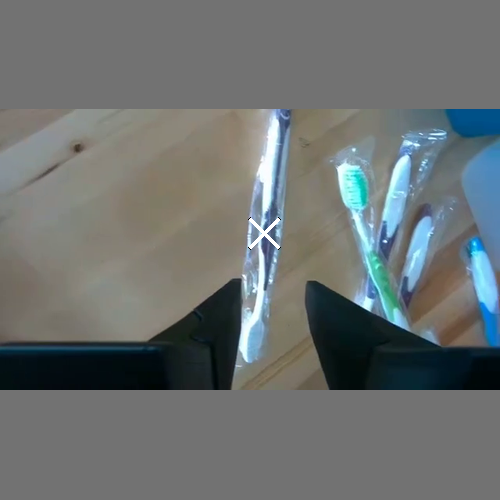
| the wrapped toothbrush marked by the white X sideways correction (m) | left by 0.002 |
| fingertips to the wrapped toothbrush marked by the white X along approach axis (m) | 0.070 |
